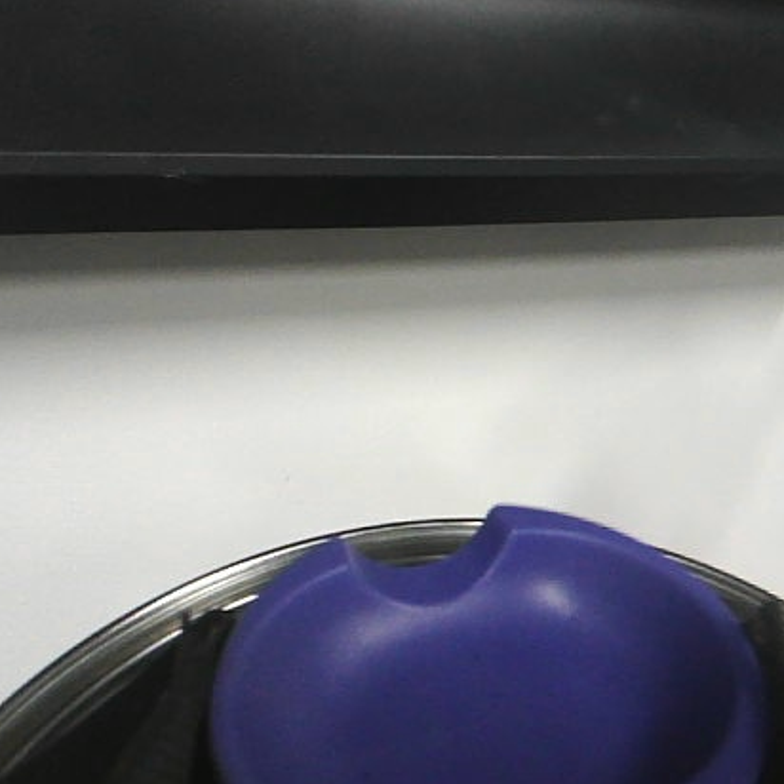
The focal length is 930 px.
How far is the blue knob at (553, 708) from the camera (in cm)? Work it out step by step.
True span ≈ 4.9 cm
Endpoints: (212, 708), (762, 708)
Apparent span = 762 − 212 = 550 px
Distance from the camera = focal length × true span ÷ apparent span = 930 × 4.9 ÷ 550 = 8.3 cm
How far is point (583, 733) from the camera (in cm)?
8.9
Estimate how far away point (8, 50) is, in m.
0.27
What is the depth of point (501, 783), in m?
0.08
